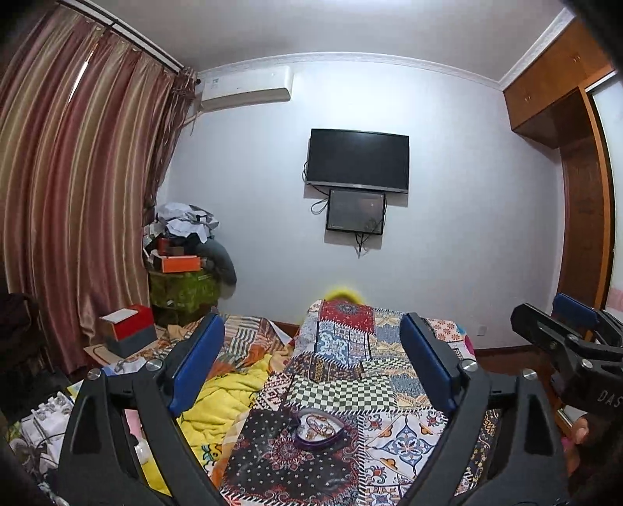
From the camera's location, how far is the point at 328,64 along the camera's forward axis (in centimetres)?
160.6

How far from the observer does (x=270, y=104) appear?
5.645 ft

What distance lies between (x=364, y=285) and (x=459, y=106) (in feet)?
5.64

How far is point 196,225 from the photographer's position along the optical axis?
5.185 ft

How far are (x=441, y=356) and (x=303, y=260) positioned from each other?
1.70 m

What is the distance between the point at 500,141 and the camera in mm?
1423

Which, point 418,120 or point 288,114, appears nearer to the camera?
point 418,120

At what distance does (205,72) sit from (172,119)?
0.64 meters

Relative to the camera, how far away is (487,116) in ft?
4.66

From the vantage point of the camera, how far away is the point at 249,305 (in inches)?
74.02

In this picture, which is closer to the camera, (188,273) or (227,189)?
(188,273)

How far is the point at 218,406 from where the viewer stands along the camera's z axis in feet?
1.50

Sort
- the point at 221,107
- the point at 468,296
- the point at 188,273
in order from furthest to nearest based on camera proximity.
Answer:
the point at 221,107 > the point at 468,296 > the point at 188,273

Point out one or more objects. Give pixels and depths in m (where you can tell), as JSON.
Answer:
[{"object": "cluttered green stand", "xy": [183, 288], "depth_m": 1.456}, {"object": "yellow blanket", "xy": [230, 397], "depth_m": 0.500}, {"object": "purple heart-shaped jewelry box", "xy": [317, 428], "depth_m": 0.374}, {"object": "patchwork quilt", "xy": [351, 350], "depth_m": 0.821}, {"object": "wardrobe", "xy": [584, 214]}, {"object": "television", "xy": [358, 160], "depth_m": 1.585}]

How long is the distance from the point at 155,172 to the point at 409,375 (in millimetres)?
2231

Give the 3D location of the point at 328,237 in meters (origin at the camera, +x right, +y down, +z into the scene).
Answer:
(0.119, -0.096, 1.733)

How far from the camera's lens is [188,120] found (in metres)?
1.83

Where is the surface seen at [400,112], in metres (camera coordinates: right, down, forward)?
(0.692, -1.081, 1.558)
